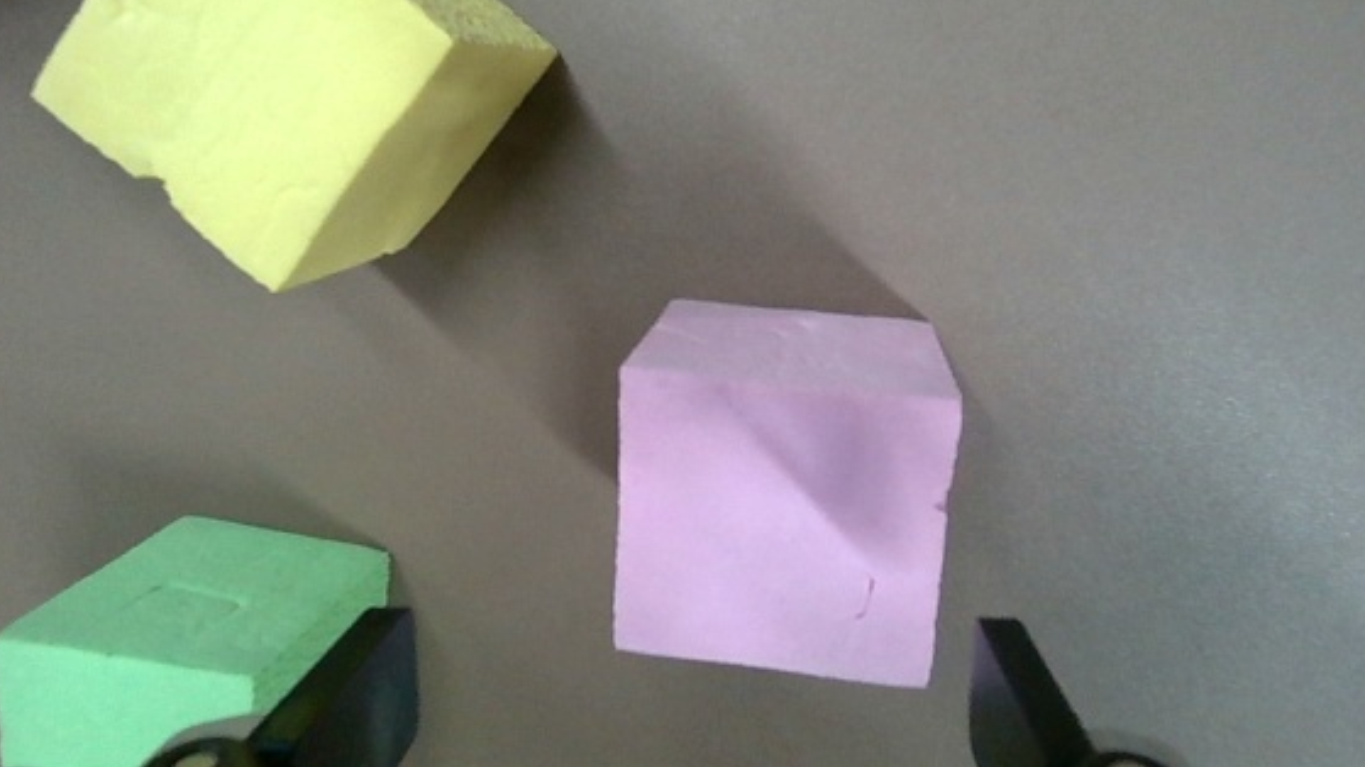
(1) I'd like to know the distance between the green block at <174, 653> and the light pink block at <785, 497>.
(a) 232mm
(b) 142mm
Solution: (b) 142mm
(2) Ignore everything else; how wide is the light pink block at <785, 497>?
(a) 62mm
(b) 180mm
(c) 106mm
Solution: (a) 62mm
(3) For my depth test, please say which of the light pink block at <785, 497> and the green block at <174, 653> is the farther object.
(a) the light pink block
(b) the green block
Solution: (b) the green block
